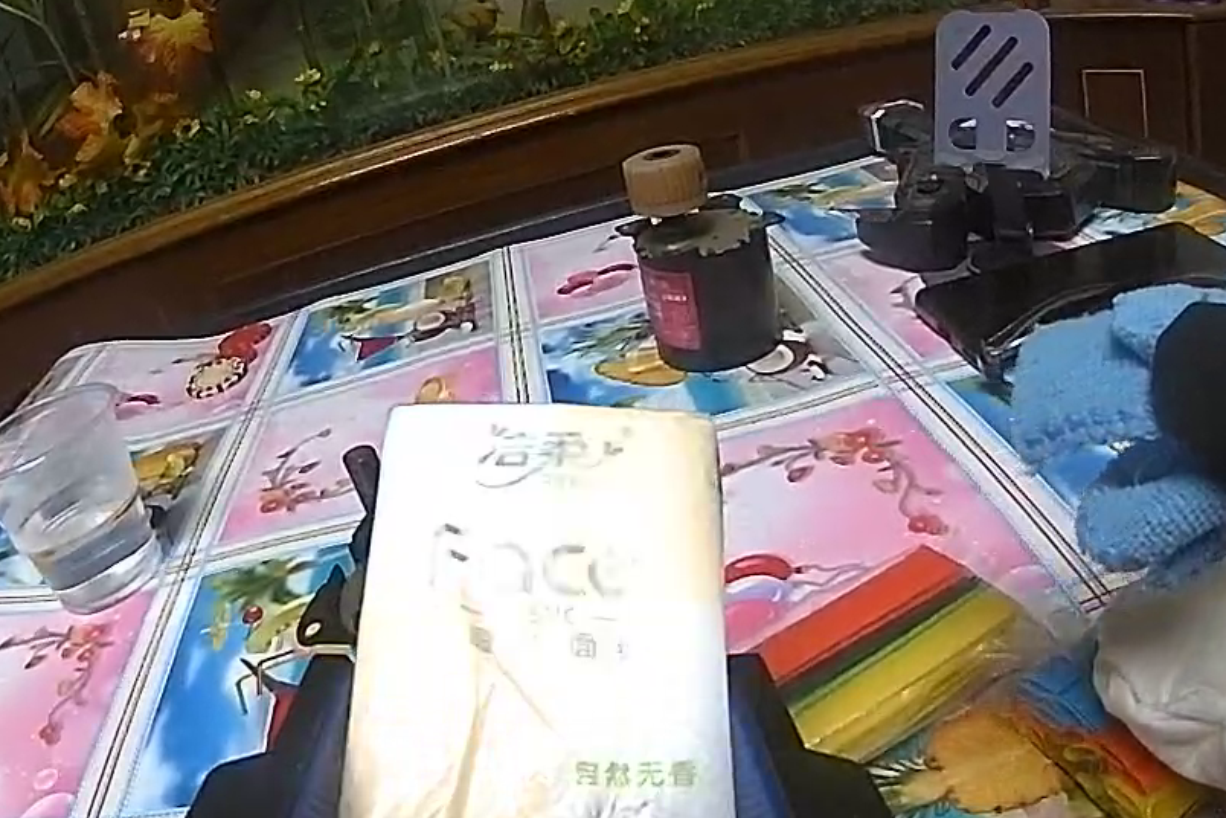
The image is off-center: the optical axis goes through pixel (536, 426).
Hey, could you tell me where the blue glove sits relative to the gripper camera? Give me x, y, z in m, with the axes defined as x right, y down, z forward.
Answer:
(0.090, 0.012, 0.112)
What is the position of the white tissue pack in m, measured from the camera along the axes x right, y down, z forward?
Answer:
(0.000, 0.033, 0.107)
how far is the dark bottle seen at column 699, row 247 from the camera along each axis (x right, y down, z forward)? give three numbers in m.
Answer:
(0.067, -0.076, 0.378)
